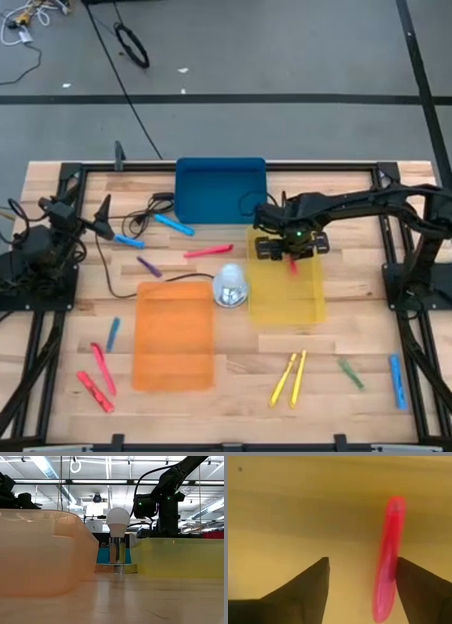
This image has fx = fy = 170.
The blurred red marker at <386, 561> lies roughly 18 millimeters from the fingertips.
